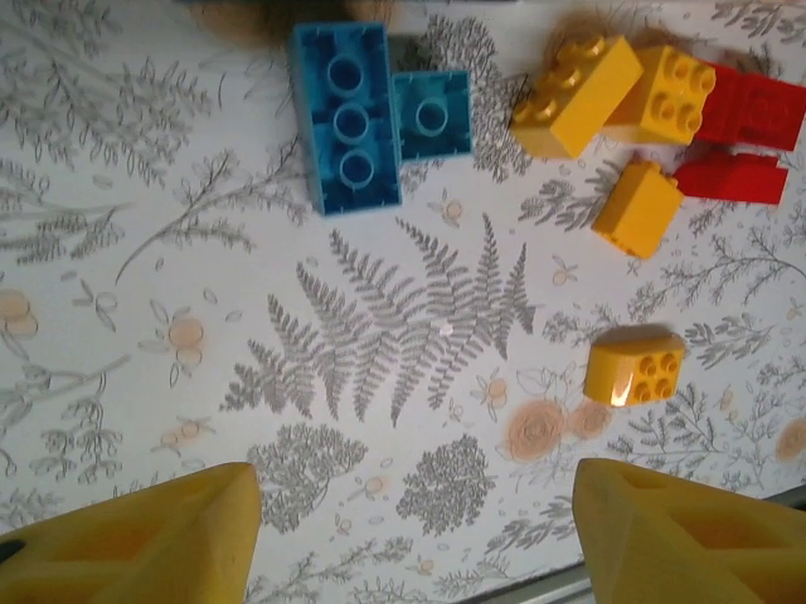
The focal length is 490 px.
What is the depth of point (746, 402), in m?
0.352
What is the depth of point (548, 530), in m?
0.313
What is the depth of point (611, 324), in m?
0.280
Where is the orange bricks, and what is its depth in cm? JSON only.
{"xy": [578, 78], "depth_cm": 19.6}
